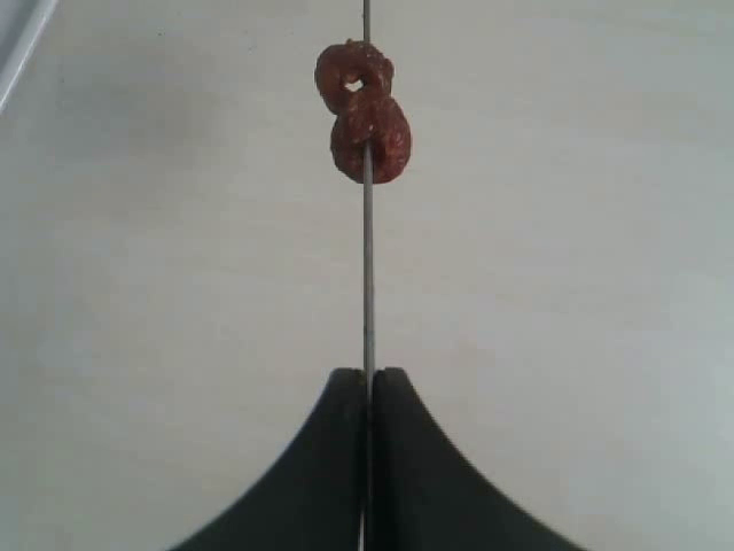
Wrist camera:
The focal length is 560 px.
distance from camera to the point at 679,401: 25.1 cm
further back: the point at 388,54 or the point at 426,526: The point at 388,54
the point at 103,504 distance from lens: 23.6 cm
distance between the point at 388,54 and the point at 426,526: 23.4 cm
the point at 266,26 camera depth: 26.2 cm
the point at 598,87 distance from viewpoint: 26.6 cm
depth to the point at 437,114: 26.1 cm
